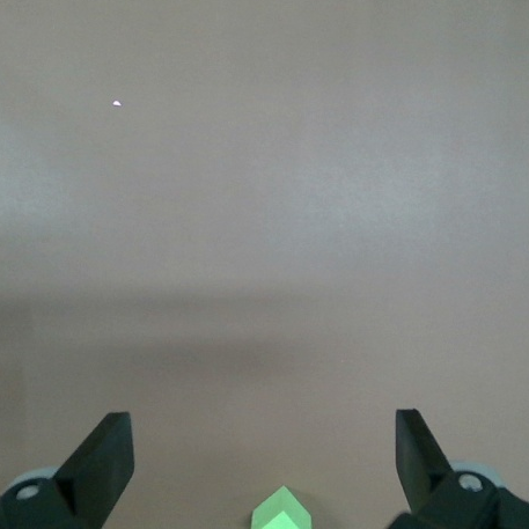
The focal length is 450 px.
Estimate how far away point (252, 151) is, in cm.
62.4
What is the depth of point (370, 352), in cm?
63.3
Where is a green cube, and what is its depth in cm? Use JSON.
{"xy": [280, 512], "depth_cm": 59.8}
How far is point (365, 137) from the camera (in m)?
0.618
